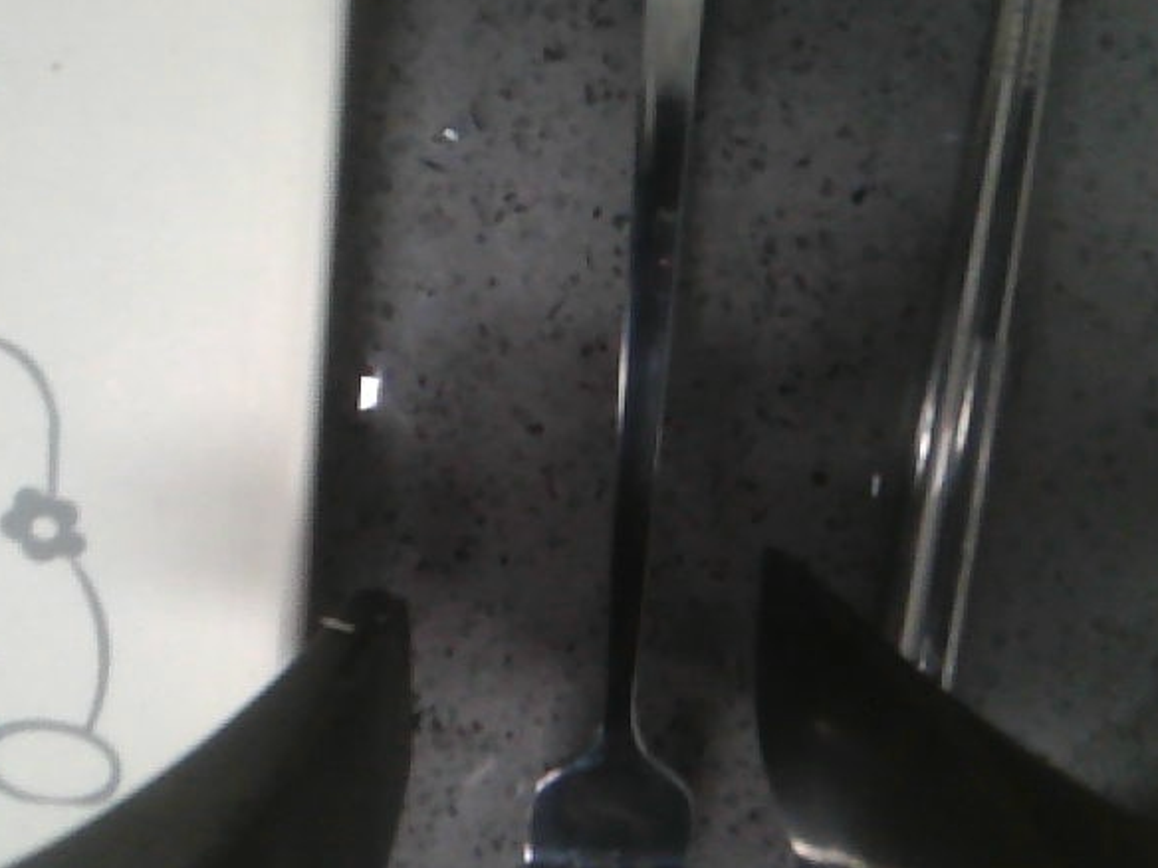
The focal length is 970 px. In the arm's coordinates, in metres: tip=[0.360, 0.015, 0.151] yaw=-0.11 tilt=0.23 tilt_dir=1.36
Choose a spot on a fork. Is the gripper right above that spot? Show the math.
Fork: pixel (609, 809)
Going straight down, the gripper lands at: (588, 568)
Gap right in the picture ≈ 0.002 m
Gap up in the picture ≈ -0.038 m
Picture right, in the arm's axes = (cos(yaw), sin(yaw)) = (cos(-0.11), sin(-0.11)) = (0.994, -0.110)
Picture up, in the arm's axes = (-sin(yaw), cos(yaw)) = (0.110, 0.994)
Move = gap right × picture right + gap up × picture up = 0.002 × (0.994, -0.110) + (-0.038) × (0.110, 0.994) = (-0.002, -0.038) m
Target = tip + move = (0.360, 0.015) + (-0.002, -0.038) = (0.358, -0.023) m
Length of the move = √((-0.002)² + (-0.038)²) = 0.038 m
Lined up (within 0.02 m)? 0.038 ≥ 0.02, so no
